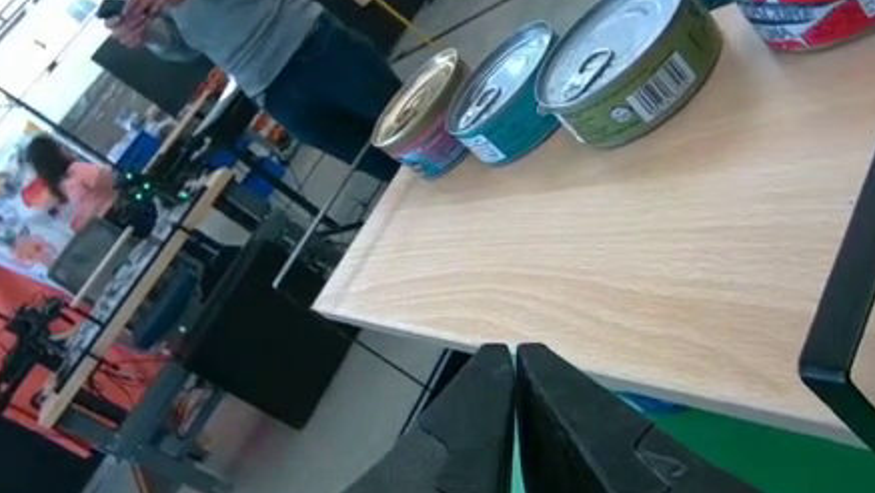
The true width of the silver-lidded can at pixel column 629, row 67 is 76 millimeters.
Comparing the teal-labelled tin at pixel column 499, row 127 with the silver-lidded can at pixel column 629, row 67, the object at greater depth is the teal-labelled tin.
